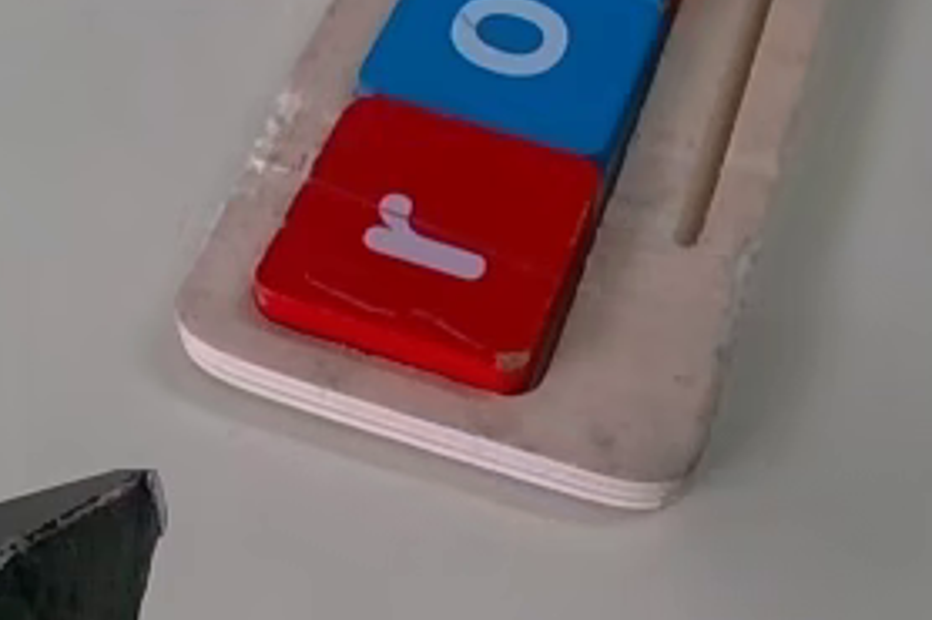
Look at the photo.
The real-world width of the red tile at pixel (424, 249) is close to 31 mm.
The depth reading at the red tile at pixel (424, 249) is 141 mm.
